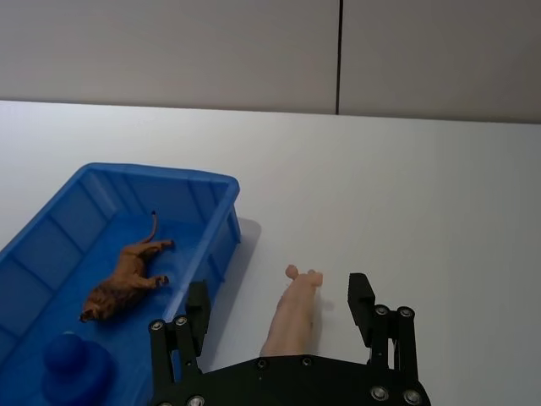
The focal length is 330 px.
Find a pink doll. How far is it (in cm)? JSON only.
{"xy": [290, 333], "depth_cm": 22.8}
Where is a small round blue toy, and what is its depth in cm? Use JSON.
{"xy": [78, 376], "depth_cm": 24.1}
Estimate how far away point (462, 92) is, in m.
0.423
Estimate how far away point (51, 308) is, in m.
0.313
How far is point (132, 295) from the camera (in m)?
0.287
